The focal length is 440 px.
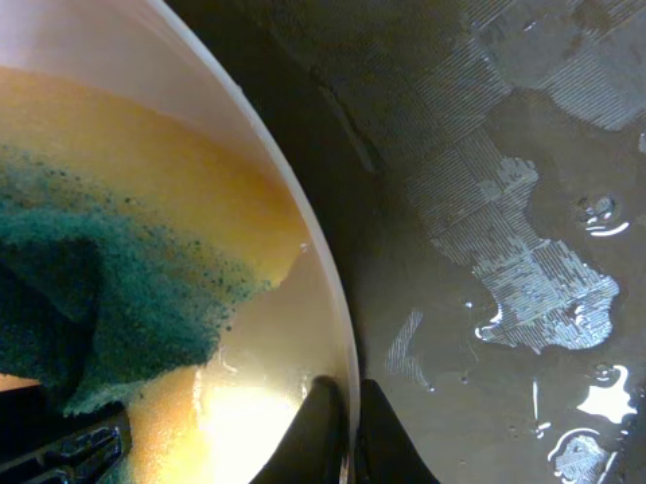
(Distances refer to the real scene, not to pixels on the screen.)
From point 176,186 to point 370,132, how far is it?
0.136ft

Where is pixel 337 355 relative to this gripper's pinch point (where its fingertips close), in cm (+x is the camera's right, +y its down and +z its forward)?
(-0.2, -0.9, 0.5)

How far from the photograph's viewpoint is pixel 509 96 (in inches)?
2.91

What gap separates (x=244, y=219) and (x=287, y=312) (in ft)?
0.075

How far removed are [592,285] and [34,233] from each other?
117 mm

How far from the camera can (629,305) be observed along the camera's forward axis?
0.082 metres

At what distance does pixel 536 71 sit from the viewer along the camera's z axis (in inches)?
2.82

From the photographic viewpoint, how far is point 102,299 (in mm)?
101

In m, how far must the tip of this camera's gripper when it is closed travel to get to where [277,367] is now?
0.018

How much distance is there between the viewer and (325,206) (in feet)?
0.298

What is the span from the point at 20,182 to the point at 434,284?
9.0cm

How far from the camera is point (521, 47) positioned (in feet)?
0.232

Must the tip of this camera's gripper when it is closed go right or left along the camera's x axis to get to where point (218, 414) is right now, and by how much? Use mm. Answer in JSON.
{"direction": "left", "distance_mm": 31}

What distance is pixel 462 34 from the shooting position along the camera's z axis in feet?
0.237

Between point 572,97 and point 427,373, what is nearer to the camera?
point 572,97

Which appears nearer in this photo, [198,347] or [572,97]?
[572,97]

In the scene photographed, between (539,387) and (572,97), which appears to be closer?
(572,97)

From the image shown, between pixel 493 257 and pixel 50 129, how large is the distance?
95 millimetres

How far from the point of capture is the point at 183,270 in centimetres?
9.7

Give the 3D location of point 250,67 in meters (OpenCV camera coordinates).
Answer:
(-0.014, -0.033, 0.084)

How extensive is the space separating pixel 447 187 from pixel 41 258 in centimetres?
8.9

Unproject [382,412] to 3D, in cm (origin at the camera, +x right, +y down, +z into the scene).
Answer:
(1.0, 2.9, 7.5)

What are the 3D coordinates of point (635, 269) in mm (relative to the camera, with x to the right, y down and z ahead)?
(59, 5, 79)

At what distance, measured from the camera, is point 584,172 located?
0.247ft
